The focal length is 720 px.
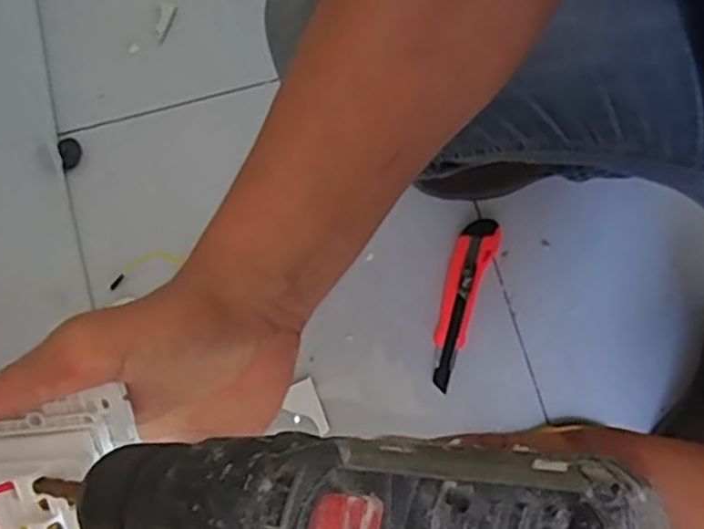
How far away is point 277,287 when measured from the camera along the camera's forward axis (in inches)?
11.58

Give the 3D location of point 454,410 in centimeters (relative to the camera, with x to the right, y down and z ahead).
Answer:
(10.2, 14.6, 72.5)

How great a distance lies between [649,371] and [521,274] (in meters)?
0.162

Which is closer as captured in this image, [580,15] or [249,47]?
[580,15]

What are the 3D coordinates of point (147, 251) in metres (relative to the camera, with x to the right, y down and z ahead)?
(-0.210, -0.014, 0.727)

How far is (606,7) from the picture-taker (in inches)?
15.82

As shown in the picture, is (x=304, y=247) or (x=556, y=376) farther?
(x=556, y=376)

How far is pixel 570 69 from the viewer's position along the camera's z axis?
0.413 m

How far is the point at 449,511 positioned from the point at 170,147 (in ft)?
2.185

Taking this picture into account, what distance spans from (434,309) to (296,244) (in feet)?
1.534

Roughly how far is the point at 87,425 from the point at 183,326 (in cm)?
5.3

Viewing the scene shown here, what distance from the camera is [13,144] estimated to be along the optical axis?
2.313 ft

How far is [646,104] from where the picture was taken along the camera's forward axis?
442 millimetres

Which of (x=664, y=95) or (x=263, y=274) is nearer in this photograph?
(x=263, y=274)

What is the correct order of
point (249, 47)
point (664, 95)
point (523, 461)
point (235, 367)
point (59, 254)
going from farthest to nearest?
1. point (249, 47)
2. point (59, 254)
3. point (664, 95)
4. point (235, 367)
5. point (523, 461)

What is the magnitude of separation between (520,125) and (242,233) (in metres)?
0.205

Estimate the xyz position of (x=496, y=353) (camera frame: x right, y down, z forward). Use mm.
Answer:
(147, 90, 739)

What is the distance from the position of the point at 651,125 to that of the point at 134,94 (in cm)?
52.9

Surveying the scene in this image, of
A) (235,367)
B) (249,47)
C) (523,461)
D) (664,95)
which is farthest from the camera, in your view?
(249,47)

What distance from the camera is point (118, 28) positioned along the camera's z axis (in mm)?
768

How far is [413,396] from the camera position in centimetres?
72.8

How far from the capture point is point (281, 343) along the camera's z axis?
1.001 ft

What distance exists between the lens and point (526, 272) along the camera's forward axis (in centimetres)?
76.1
